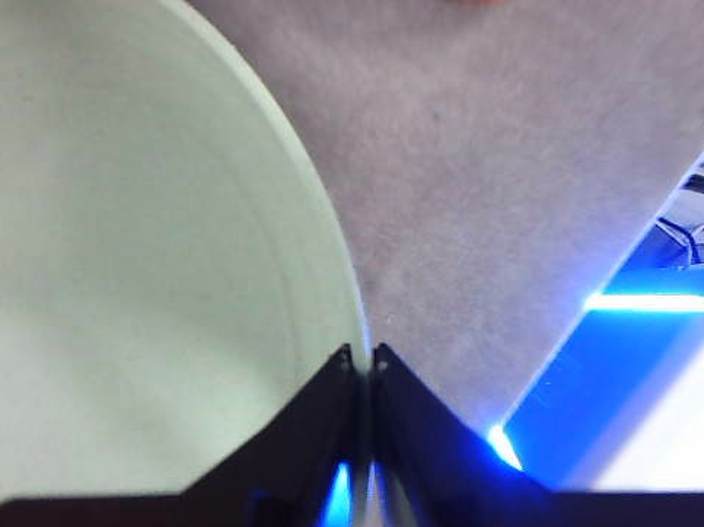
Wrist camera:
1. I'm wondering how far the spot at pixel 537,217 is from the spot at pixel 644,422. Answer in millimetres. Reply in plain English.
The segment joining the spot at pixel 644,422 and the spot at pixel 537,217 has a length of 101 mm.
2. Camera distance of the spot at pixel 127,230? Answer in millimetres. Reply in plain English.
In camera coordinates, the spot at pixel 127,230 has a depth of 173 mm.
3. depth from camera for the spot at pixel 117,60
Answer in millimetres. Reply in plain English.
The spot at pixel 117,60 sits 156 mm from the camera.
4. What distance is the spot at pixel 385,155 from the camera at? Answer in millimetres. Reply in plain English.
In this image, the depth of the spot at pixel 385,155 is roughly 281 mm.
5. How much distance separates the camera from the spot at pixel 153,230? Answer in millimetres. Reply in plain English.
Measured from the camera, the spot at pixel 153,230 is 170 mm away.
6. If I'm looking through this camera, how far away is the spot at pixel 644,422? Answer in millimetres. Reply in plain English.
The z-distance from the camera to the spot at pixel 644,422 is 290 mm.
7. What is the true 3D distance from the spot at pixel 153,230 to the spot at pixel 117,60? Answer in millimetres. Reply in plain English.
The distance of the spot at pixel 153,230 from the spot at pixel 117,60 is about 42 mm.
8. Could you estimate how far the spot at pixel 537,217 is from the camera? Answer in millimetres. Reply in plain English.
The distance between the camera and the spot at pixel 537,217 comes out to 284 mm.
